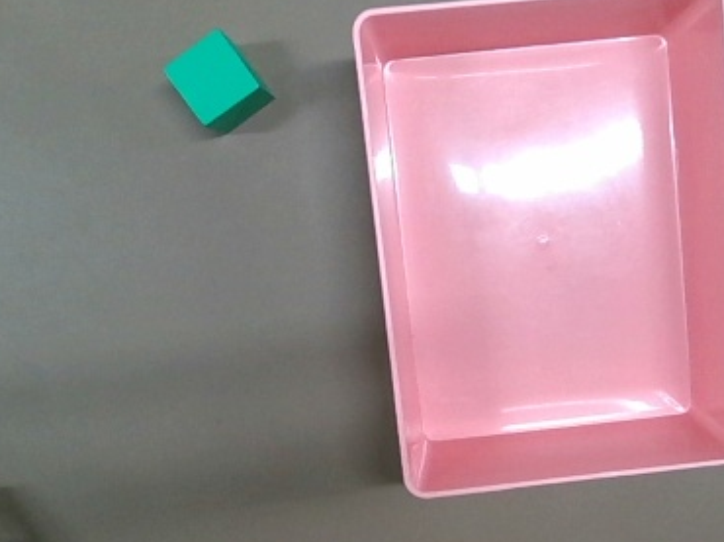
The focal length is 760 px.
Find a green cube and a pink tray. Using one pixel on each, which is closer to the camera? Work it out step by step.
Green cube: pixel (214, 79), depth ≈ 52.3 cm
Pink tray: pixel (552, 134), depth ≈ 58.1 cm
Depths: 52.3 < 58.1
Answer: green cube
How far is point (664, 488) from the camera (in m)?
0.62
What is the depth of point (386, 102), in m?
0.57
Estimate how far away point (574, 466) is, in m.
0.53
